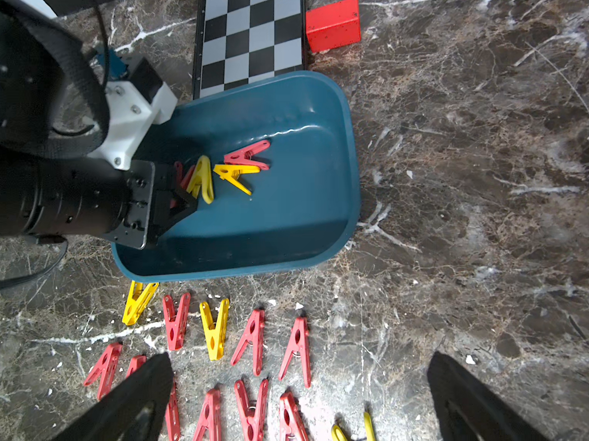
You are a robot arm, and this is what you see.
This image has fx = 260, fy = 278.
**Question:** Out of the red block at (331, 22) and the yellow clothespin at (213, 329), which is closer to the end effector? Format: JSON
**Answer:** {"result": "yellow clothespin"}

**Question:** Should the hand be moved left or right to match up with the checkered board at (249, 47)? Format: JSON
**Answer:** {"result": "left"}

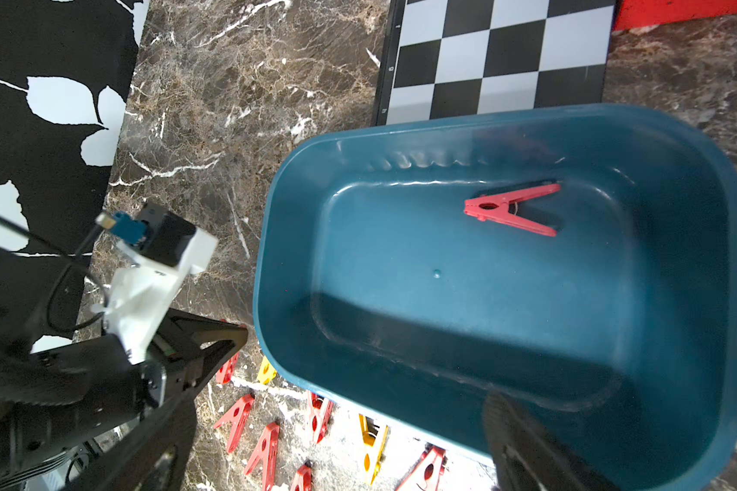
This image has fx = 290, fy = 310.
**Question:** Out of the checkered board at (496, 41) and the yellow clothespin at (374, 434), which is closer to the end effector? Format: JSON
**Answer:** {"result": "yellow clothespin"}

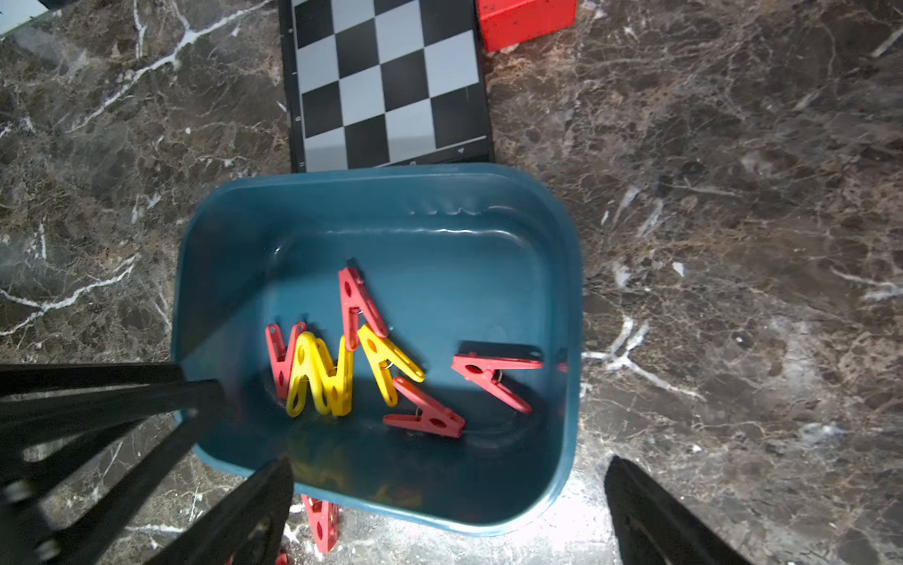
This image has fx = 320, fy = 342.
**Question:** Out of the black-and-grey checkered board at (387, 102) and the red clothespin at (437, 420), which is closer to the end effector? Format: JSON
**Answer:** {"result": "red clothespin"}

